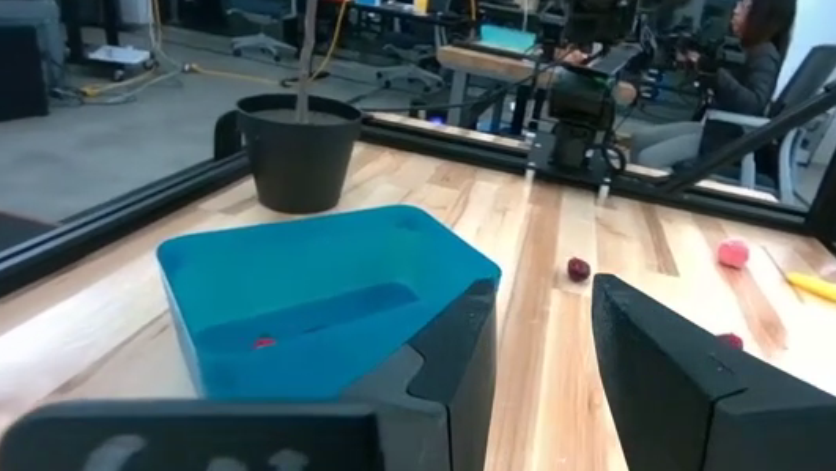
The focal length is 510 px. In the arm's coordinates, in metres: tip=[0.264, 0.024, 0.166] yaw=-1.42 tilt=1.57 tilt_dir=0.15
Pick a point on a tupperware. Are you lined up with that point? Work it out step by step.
Tupperware: at (315, 307)
Spot straight below the gripper: below the picture
Error right in the picture ~ -0.117 m
Error up in the picture ~ 0.237 m
Picture right, in the arm's axes = (cos(yaw), sin(yaw)) = (cos(-1.42), sin(-1.42)) = (0.150, -0.989)
Picture up, in the arm's axes = (-sin(yaw), cos(yaw)) = (0.989, 0.150)
Move = error right * picture right + error up * picture up = -0.117 * (0.150, -0.989) + 0.237 * (0.989, 0.150) = (0.217, 0.151) m
New position = tip + move = (0.264, 0.024) + (0.217, 0.151) = (0.481, 0.175) m
Length of the move = sqrt(0.217**2 + 0.151**2) = 0.264 m
Lined up (within 0.02 m)? 0.264 >= 0.02, so no
